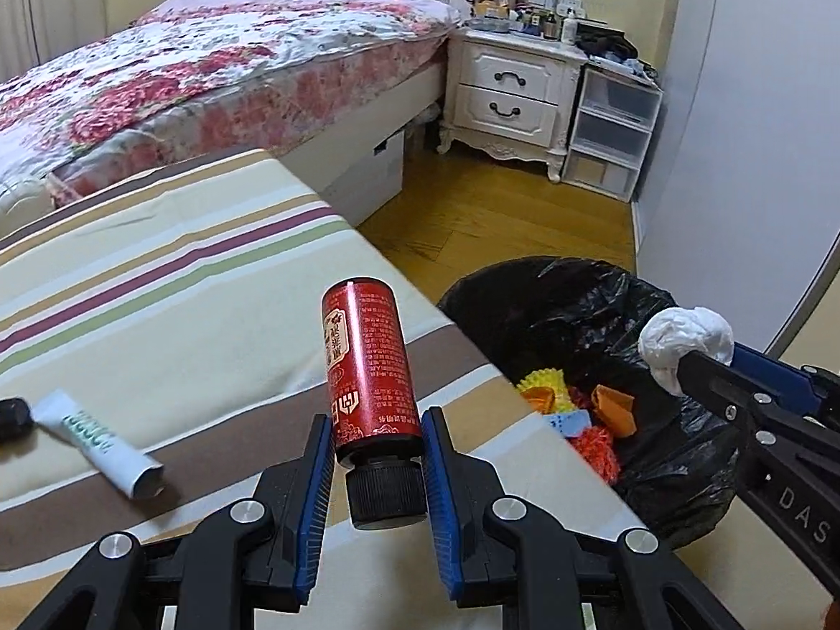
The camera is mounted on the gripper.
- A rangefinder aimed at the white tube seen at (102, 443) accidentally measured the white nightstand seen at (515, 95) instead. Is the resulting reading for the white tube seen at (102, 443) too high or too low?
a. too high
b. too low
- a.
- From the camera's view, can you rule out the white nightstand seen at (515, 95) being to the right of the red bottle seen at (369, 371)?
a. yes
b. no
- b.
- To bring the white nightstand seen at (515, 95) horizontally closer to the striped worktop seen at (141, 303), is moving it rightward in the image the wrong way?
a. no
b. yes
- b.
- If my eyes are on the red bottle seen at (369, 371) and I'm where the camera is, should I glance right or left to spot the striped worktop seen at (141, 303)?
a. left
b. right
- a.
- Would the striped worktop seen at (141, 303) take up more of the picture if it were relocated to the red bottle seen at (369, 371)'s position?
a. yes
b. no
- a.
